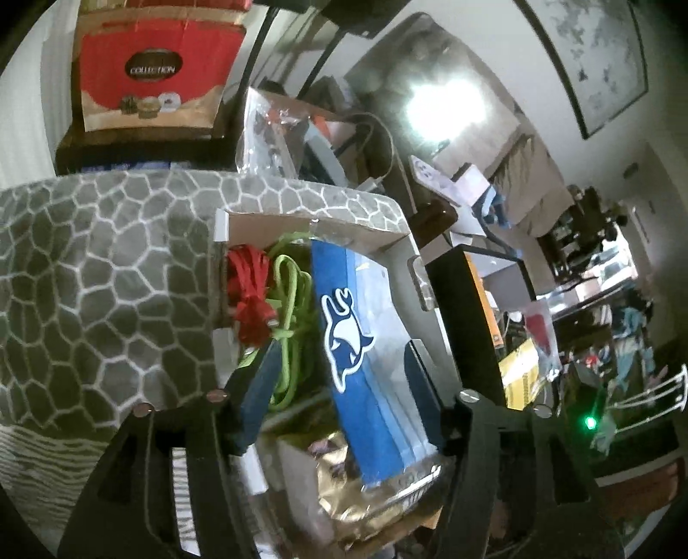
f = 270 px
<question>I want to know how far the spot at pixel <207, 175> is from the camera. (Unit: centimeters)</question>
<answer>Around 22.5 cm</answer>
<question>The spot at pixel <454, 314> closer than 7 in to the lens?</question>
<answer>Nope</answer>
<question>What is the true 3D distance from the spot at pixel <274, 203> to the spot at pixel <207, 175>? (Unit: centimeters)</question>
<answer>Around 7.7 cm</answer>
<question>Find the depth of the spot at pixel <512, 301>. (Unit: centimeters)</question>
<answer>Around 48.5 cm</answer>
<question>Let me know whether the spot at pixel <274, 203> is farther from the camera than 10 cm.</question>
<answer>Yep</answer>
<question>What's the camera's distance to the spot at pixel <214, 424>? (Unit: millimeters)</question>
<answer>Around 63 mm</answer>
